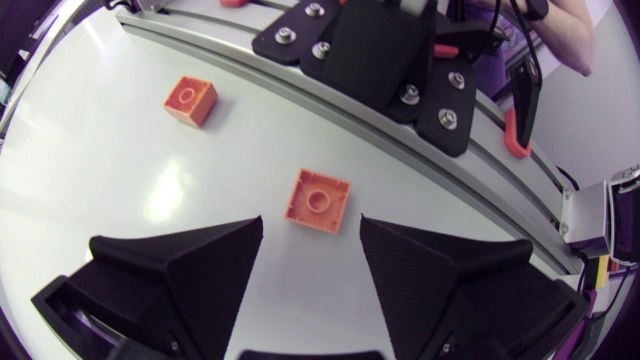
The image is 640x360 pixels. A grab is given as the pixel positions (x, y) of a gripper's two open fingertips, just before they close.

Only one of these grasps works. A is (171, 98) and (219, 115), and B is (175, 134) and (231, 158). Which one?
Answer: A

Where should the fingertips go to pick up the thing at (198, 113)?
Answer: [[178, 139], [204, 77]]

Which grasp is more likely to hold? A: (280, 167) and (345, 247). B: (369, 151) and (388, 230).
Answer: A

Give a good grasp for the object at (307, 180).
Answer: [[276, 191], [356, 216]]

